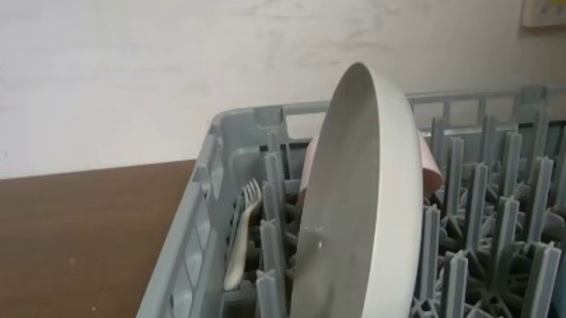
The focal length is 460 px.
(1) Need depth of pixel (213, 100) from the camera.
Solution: 61.2 centimeters
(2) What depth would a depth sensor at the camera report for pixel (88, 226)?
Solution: 50.9 centimeters
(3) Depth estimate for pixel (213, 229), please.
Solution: 35.4 centimeters
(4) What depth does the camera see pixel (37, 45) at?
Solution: 57.7 centimeters
